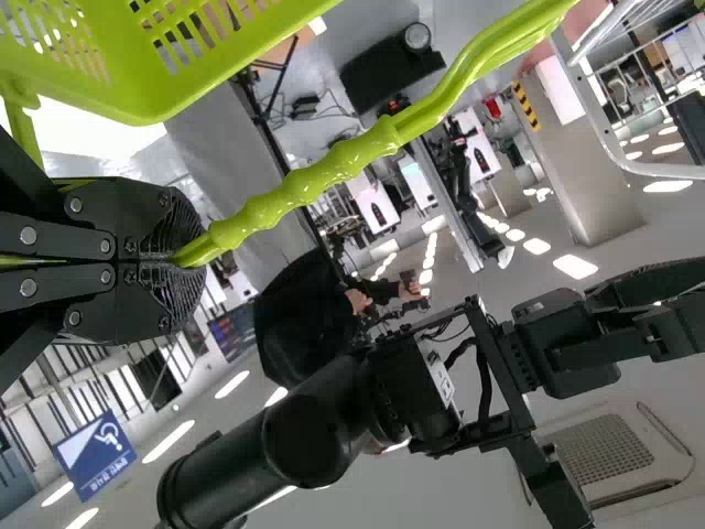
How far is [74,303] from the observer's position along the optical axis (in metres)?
0.156

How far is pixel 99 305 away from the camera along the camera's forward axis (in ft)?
0.542

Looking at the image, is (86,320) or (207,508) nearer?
(86,320)

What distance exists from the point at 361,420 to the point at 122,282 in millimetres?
218

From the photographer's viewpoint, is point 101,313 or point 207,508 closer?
point 101,313

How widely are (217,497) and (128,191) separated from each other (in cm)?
26.2

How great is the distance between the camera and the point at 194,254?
208 mm

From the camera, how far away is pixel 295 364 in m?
1.722

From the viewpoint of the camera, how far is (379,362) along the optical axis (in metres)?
0.338

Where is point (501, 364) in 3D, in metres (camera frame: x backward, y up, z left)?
(-0.307, -0.074, -0.107)

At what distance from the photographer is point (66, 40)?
0.940 ft

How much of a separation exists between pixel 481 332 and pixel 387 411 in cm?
9.4

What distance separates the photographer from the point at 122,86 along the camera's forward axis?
0.331 m

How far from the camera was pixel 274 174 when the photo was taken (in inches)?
67.46

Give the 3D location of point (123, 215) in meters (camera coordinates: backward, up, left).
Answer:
(-0.176, 0.018, 0.093)

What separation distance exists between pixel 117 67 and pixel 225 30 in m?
0.088

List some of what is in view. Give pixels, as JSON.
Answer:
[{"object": "wheelchair sign", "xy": [94, 454]}]
